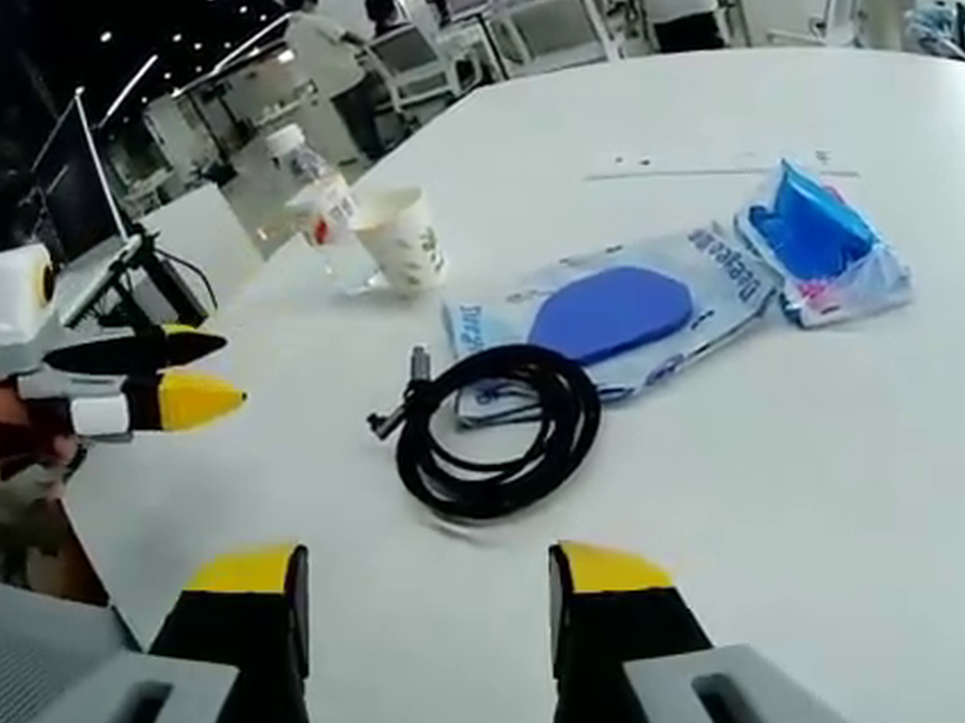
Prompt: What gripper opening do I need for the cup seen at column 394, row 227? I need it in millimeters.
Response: about 58 millimeters

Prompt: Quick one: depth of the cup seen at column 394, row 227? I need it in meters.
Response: about 0.376 meters

